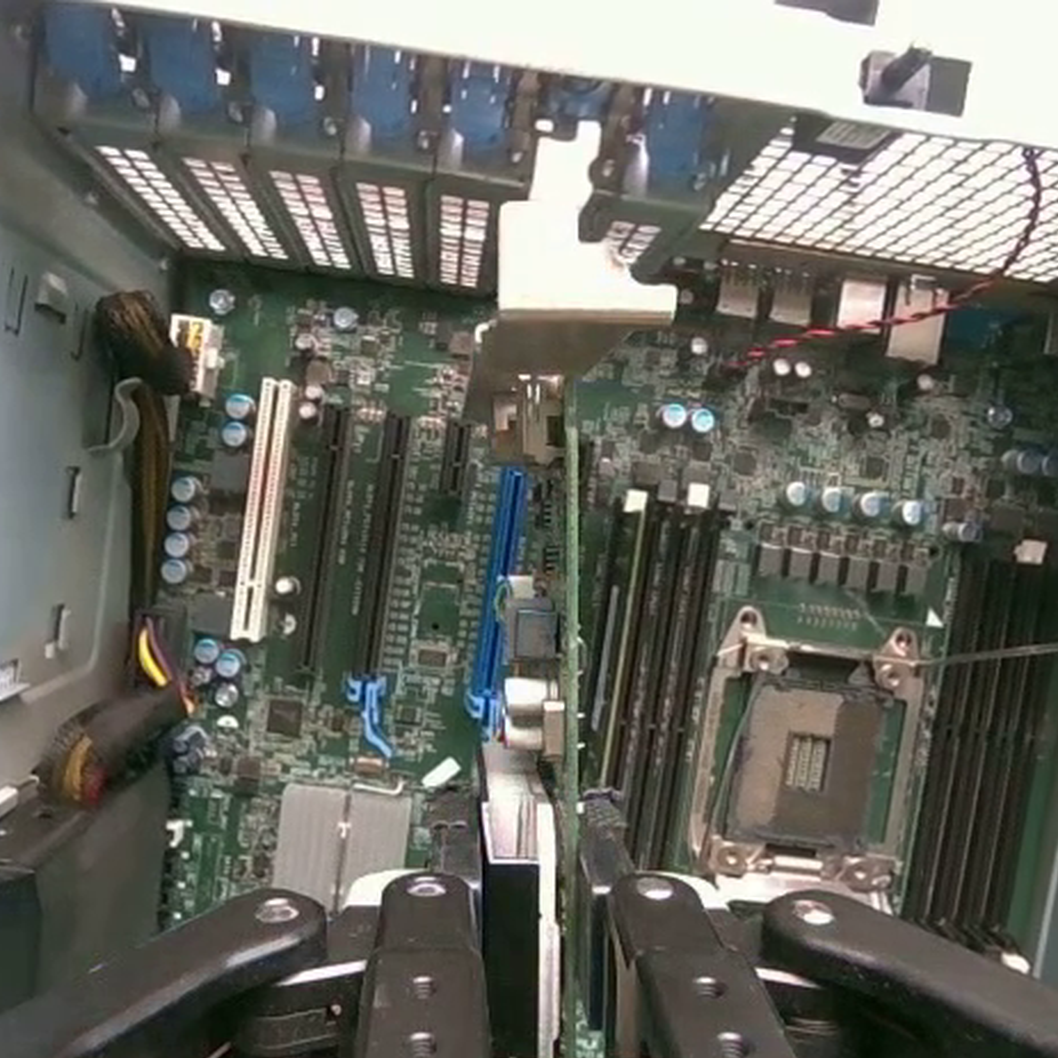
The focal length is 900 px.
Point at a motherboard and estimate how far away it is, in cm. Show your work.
Position in the image: (780, 513)
Edge pixels: (160, 590), (1020, 640)
Span in the image = √((1020 − 160)² + (640 − 590)²) = 861 px
True span ≈ 29.9 cm
Distance from the camera = focal length × true span ÷ span in the image = 900 × 29.9 ÷ 861 = 31.3 cm
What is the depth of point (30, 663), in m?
0.234
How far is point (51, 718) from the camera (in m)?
0.250
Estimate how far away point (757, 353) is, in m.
0.282
